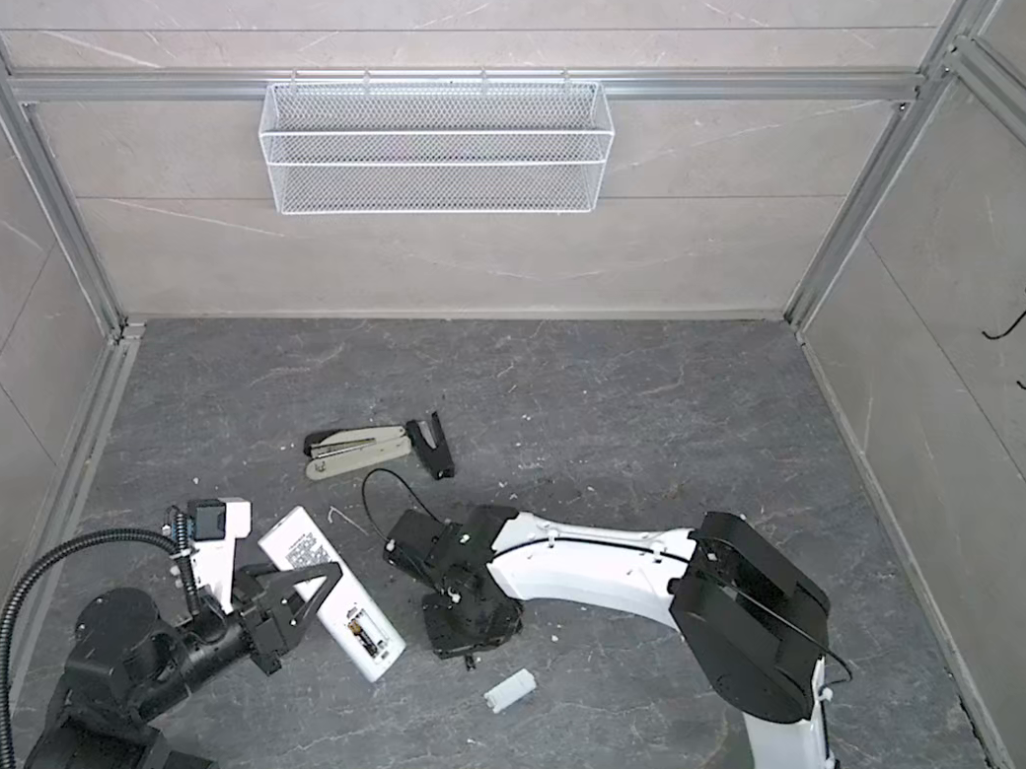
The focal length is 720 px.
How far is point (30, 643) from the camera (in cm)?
89.2
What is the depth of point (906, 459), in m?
1.018
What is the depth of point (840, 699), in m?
0.833
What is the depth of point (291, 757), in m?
0.799
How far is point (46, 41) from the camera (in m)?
0.906
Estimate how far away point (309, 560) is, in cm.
64.5
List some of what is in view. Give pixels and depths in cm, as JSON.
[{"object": "white remote battery cover", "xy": [513, 688], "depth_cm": 84.7}, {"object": "grey black stapler", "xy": [332, 451], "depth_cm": 103.6}, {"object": "white wire mesh basket", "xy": [322, 157], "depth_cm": 89.8}]
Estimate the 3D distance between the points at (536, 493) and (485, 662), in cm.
24.8
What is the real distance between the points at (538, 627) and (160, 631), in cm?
51.2
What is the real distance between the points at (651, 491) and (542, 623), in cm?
25.8
